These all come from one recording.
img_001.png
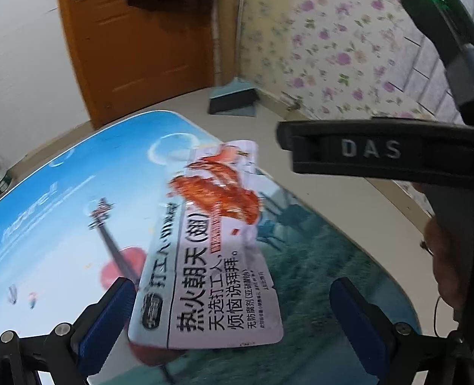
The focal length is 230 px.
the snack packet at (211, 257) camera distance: 12.6 cm.
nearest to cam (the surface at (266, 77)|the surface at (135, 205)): The surface at (135, 205).
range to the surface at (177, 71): 137.3 cm.
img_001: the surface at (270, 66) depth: 121.2 cm.
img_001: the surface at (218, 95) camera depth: 125.5 cm.
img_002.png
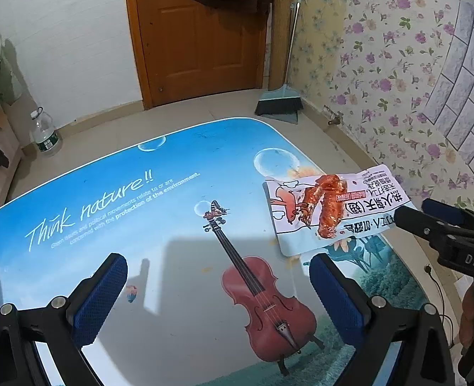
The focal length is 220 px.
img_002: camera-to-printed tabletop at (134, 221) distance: 16.8 cm.
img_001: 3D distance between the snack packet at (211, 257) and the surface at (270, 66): 135.5 cm.
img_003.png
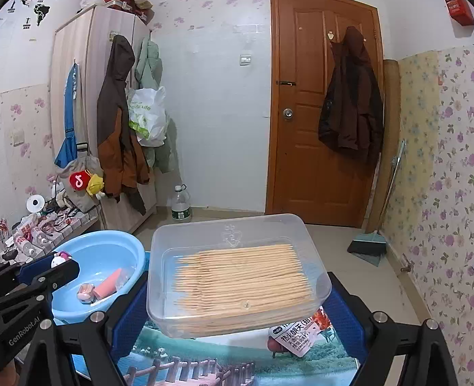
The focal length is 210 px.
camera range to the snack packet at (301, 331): 28.1 cm.
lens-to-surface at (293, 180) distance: 162.8 cm.
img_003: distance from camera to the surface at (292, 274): 9.7 cm.
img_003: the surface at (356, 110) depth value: 116.7 cm.
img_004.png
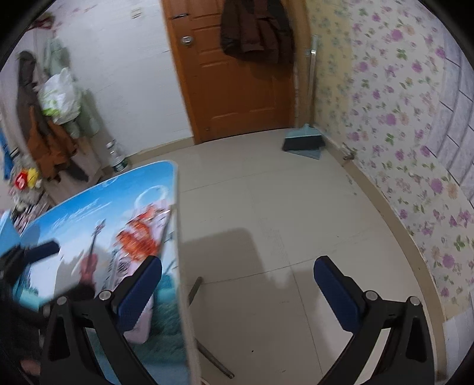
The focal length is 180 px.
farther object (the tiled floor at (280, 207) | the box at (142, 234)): The tiled floor.
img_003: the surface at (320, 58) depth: 124.5 cm.
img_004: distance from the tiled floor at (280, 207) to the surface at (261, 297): 45.7 cm.
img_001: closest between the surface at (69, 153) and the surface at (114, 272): The surface at (114, 272).
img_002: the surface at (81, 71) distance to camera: 92.4 cm.
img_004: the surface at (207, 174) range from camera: 118.3 cm.
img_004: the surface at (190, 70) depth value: 104.3 cm.
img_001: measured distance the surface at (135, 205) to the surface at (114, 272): 5.6 cm.
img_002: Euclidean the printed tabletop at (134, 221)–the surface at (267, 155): 14.8 cm.
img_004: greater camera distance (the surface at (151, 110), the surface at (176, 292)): The surface at (151, 110).
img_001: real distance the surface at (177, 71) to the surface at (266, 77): 58.8 cm.
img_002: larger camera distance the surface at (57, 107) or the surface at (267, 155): The surface at (57, 107).
